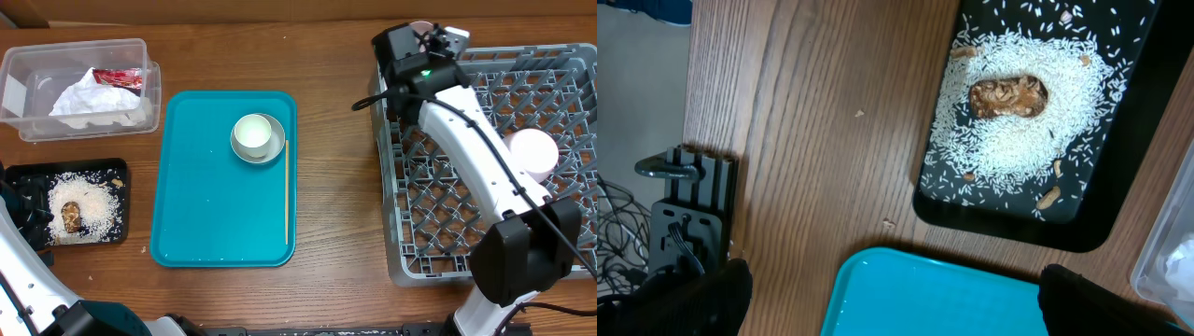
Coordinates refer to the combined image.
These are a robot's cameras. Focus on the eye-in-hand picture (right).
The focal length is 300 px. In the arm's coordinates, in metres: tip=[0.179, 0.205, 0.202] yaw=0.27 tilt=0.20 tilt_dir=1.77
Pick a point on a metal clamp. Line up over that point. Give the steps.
Metal clamp: pixel (667, 168)
Going straight down, the gripper lands at: (892, 148)
Gap right in the image ≈ -0.212 m
Gap up in the image ≈ -0.017 m
Image right, in the arm's axes = (cos(yaw), sin(yaw)) = (cos(0.27), sin(0.27)) = (0.964, 0.267)
Image up, in the arm's axes = (-sin(yaw), cos(yaw)) = (-0.267, 0.964)
Move = gap right × image right + gap up × image up = -0.212 × (0.964, 0.267) + (-0.017) × (-0.267, 0.964) = (-0.200, -0.073) m
Target = tip + move = (0.179, 0.205) + (-0.200, -0.073) = (-0.021, 0.132) m
Distance to move = √((-0.200)² + (-0.073)²) = 0.213 m
Lined up already (within 0.02 m)? 0.213 ≥ 0.02, so no
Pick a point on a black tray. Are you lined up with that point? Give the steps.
Black tray: pixel (1129, 140)
Going straight down, the gripper lands at: (892, 148)
Gap right in the image ≈ 0.219 m
Gap up in the image ≈ 0.015 m
Image right, in the arm's axes = (cos(yaw), sin(yaw)) = (cos(0.27), sin(0.27)) = (0.964, 0.267)
Image up, in the arm's axes = (-sin(yaw), cos(yaw)) = (-0.267, 0.964)
Move = gap right × image right + gap up × image up = 0.219 × (0.964, 0.267) + 0.015 × (-0.267, 0.964) = (0.207, 0.073) m
Target = tip + move = (0.179, 0.205) + (0.207, 0.073) = (0.386, 0.278) m
Distance to move = √(0.207² + 0.073²) = 0.219 m
Lined up (within 0.02 m)? 0.219 ≥ 0.02, so no
